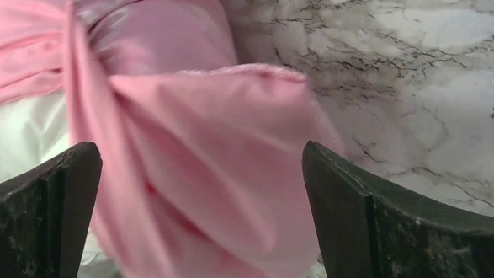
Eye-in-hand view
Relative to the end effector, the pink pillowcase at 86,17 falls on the left.
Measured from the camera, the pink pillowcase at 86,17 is 207 millimeters away.
